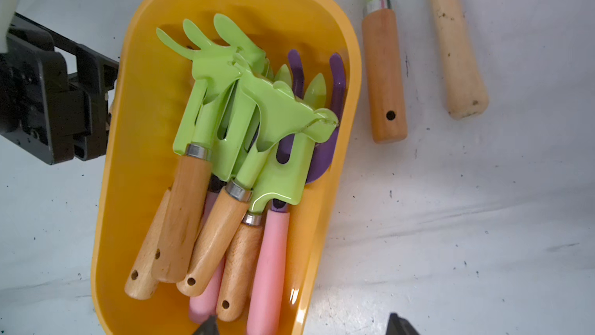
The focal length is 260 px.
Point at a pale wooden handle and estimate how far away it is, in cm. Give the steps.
Position in the image: (379, 24)
Edges: (378, 10), (390, 141)
Size in pixels = √((390 − 378)² + (141 − 10)²) = 132 px
Actual size ≈ 8.1 cm
Depth = focal length × actual size ÷ size in pixels = 260 × 8.1 ÷ 132 = 16.0 cm
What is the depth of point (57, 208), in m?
0.298
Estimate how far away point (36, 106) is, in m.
0.151
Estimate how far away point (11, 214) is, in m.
0.321
